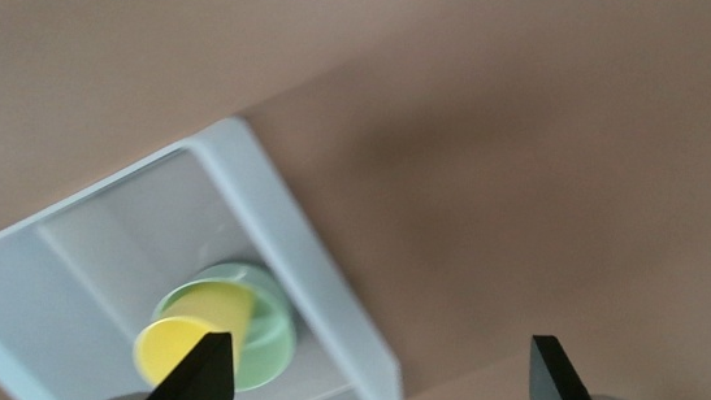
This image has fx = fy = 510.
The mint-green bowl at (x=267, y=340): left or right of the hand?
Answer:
left
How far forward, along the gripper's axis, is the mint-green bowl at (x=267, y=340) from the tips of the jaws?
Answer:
25.5 cm
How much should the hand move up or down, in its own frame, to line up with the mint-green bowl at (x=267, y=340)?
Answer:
down 12.2 cm
